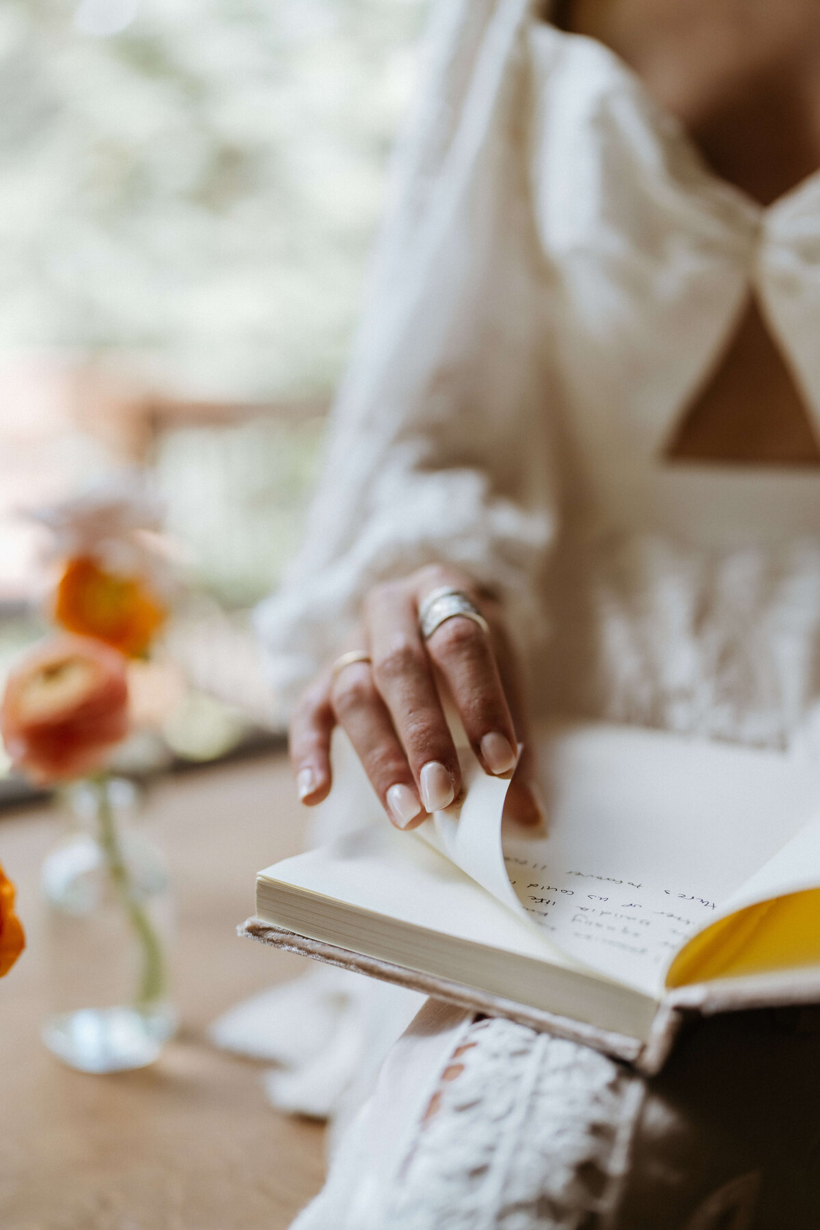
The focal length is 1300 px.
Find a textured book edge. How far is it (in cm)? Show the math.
Position in the image: (444, 991)
Endpoints: (241, 925), (639, 1051)
Apparent size = √((639 - 241)² + (1051 - 925)²) = 417 px
Real size ≈ 12.1 cm
Distance from the camera = focal length × real size / apparent size = 1300 × 12.1 / 417 = 37.7 cm
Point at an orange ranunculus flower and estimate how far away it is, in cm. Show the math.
Position in the image: (107, 607)
Endpoints: (59, 582), (155, 631)
Apparent size = √((155 - 59)² + (631 - 582)²) = 108 px
Real size ≈ 4.8 cm
Distance from the camera = focal length × real size / apparent size = 1300 × 4.8 / 108 = 57.8 cm
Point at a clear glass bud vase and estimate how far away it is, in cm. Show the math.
Position in the image: (106, 934)
Endpoints: (104, 776), (108, 1071)
Apparent size = √((108 - 104)² + (1071 - 776)²) = 295 px
Real size ≈ 13.7 cm
Distance from the camera = focal length × real size / apparent size = 1300 × 13.7 / 295 = 60.4 cm
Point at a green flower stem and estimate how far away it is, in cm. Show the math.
Position in the image: (129, 900)
Endpoints: (95, 777), (156, 999)
Apparent size = √((156 - 95)² + (999 - 777)²) = 230 px
Real size ≈ 10.5 cm
Distance from the camera = focal length × real size / apparent size = 1300 × 10.5 / 230 = 59.3 cm
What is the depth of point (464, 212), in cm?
59.9
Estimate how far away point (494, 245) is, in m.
0.609
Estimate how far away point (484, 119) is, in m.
0.597
